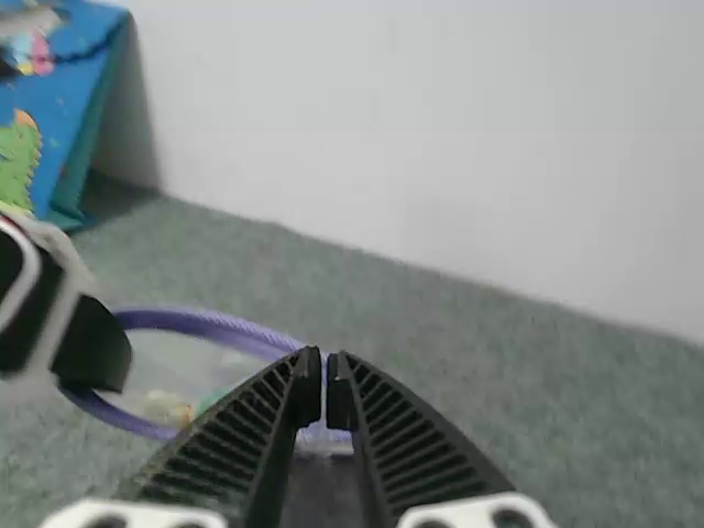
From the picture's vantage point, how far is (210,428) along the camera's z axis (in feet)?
0.305

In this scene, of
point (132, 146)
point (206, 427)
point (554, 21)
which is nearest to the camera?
point (206, 427)

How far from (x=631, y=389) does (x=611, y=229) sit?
13.9 centimetres

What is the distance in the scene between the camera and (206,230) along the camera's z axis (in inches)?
22.62

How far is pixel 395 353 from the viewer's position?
430 mm

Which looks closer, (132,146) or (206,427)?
(206,427)

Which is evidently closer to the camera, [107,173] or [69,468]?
[69,468]

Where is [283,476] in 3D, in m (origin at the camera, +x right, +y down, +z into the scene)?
(-0.016, 0.042, 0.099)

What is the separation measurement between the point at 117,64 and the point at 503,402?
21.49 inches

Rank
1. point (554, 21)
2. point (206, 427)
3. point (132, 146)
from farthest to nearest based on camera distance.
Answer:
1. point (132, 146)
2. point (554, 21)
3. point (206, 427)

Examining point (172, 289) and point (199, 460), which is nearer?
point (199, 460)

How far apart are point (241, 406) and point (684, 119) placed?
417mm

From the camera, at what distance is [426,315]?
47.4cm

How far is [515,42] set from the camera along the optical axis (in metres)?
0.403

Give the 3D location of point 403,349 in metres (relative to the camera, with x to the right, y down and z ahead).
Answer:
(0.036, 0.074, 0.435)

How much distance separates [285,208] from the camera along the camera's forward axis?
578mm

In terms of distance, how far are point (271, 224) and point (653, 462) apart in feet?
1.435

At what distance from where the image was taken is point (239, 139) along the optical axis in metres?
0.556

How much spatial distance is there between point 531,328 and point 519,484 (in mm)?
165

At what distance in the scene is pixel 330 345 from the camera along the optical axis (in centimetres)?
43.4

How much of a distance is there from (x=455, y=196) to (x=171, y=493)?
17.38 inches

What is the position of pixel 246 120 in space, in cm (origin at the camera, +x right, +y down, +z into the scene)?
(-12.5, -15.7, 53.9)

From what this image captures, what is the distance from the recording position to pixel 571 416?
1.264 ft
